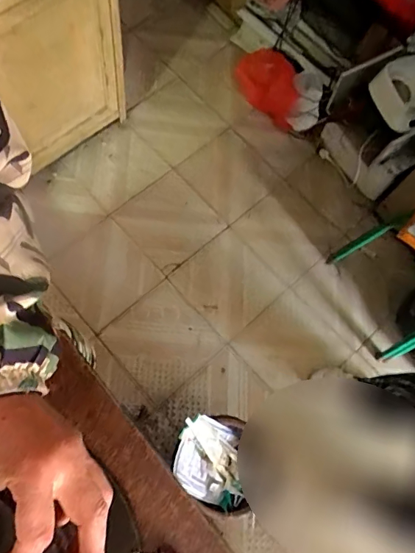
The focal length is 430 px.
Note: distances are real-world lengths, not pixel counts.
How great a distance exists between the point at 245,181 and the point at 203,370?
0.617 meters

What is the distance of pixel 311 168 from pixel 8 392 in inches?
51.78

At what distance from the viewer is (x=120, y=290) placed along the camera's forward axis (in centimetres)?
135.1

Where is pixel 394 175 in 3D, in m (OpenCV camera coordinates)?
(0.558, -0.301, 1.340)

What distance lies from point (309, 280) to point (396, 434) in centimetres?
50.7

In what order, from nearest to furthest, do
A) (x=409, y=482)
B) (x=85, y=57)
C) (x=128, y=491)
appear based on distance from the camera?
1. (x=128, y=491)
2. (x=409, y=482)
3. (x=85, y=57)

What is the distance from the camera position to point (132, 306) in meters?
1.337

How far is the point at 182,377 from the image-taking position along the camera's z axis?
127.2 cm

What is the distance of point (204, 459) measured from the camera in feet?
3.308

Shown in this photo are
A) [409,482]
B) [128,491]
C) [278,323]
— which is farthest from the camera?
[278,323]

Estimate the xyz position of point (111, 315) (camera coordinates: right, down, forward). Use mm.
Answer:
(-300, 121, 1330)

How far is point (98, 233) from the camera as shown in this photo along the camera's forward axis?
1385mm

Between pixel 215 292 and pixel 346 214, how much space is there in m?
0.507

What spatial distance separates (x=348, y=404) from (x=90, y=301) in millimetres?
818

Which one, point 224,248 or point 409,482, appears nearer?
point 409,482

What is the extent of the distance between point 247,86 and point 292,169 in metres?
0.295

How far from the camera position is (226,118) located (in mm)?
1470

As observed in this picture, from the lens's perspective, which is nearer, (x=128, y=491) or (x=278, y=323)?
(x=128, y=491)

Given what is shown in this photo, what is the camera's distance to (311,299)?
1385 mm

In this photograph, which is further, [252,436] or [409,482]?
[252,436]

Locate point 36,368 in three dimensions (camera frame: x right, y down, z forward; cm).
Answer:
(-13.2, 7.1, 32.4)

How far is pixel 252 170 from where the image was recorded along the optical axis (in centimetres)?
144.2

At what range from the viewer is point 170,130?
4.795 ft
